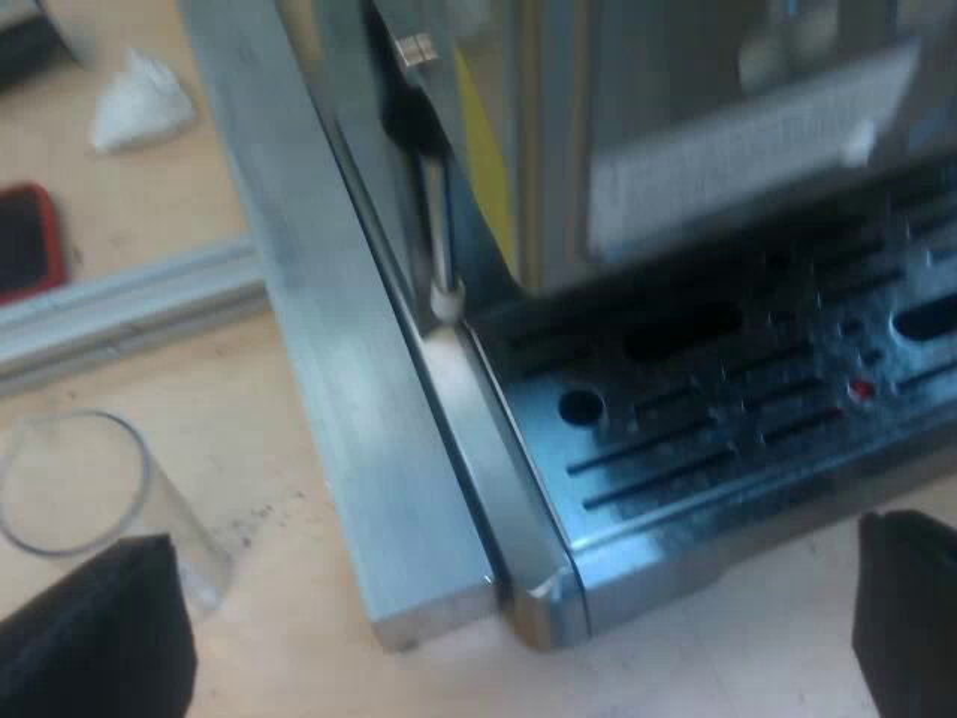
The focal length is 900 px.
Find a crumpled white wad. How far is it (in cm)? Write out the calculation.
Pixel: (138, 102)
Opposite edges: (116, 153), (170, 71)
Apparent size = sqrt((170 - 116)**2 + (153 - 71)**2) = 98 px
Real size ~ 5.6 cm
Distance from the camera = focal length * real size / apparent size = 900 * 5.6 / 98 = 51.4 cm
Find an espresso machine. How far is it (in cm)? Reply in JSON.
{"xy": [719, 135], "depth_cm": 18.2}
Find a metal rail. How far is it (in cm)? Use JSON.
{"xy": [329, 344], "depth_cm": 39.8}
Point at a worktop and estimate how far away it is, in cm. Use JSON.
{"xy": [225, 494], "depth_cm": 42.2}
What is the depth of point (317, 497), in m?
0.420
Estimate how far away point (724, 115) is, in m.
0.178
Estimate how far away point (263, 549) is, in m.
0.409
